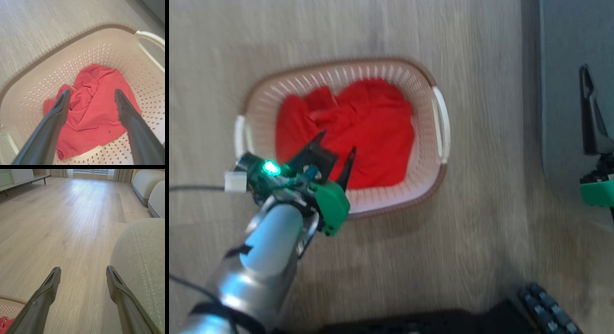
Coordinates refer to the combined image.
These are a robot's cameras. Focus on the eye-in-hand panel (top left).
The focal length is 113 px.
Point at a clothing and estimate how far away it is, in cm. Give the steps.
Position in the image: (94, 109)
Endpoints: (75, 78), (104, 145)
Size in pixels = sqrt((104 - 75)^2 + (145 - 78)^2) = 73 px
Actual size: about 17.9 cm
Distance from the camera = focal length * actual size / size in pixels = 113 * 17.9 / 73 = 27.7 cm
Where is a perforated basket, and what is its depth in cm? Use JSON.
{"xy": [156, 96], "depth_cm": 24.5}
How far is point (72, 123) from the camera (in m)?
0.269
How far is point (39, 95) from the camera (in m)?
0.252
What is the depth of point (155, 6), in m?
0.336
